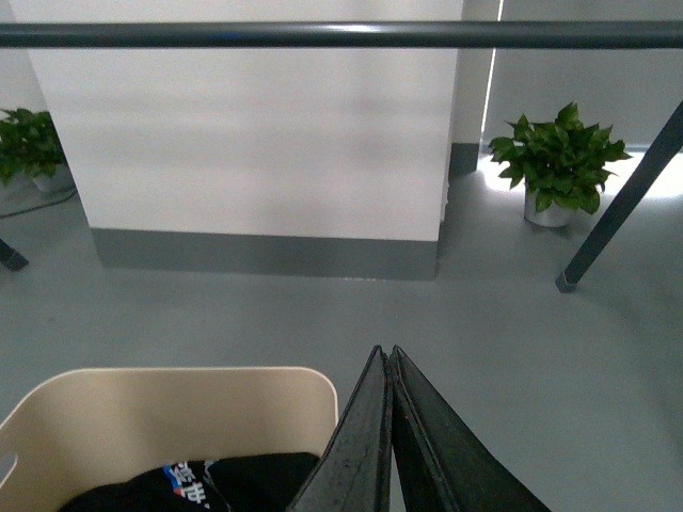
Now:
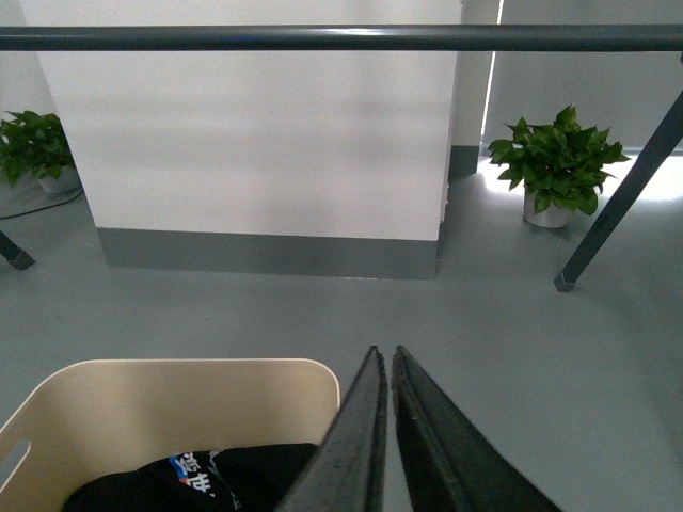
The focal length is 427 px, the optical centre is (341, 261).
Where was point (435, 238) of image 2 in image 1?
[436, 238]
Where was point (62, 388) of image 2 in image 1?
[53, 398]
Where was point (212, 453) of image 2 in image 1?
[207, 463]
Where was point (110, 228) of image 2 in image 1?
[104, 229]
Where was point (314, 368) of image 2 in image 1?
[311, 376]
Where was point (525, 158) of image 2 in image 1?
[526, 156]
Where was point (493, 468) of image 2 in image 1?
on the gripper
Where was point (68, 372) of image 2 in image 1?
[58, 382]
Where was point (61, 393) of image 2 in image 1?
[51, 402]
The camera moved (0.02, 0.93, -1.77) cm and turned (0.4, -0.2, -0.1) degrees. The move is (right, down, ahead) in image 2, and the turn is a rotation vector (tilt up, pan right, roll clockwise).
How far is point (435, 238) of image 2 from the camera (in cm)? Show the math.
Same point in image 1: (436, 238)
Lens distortion: small
With the camera's turn undone = (436, 238) rotated by (-0.4, 0.2, 0.1) degrees = (438, 241)
Disparity in x = 438 - 435 = 3 px, too small to triangulate
Depth ≈ 103.7 cm
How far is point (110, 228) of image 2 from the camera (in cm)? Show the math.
Same point in image 1: (104, 229)
Lens distortion: small
With the camera's turn undone = (104, 229) rotated by (-0.4, 0.2, 0.1) degrees = (106, 232)
Disparity in x = 106 - 110 = -4 px, too small to triangulate
Depth ≈ 113.2 cm
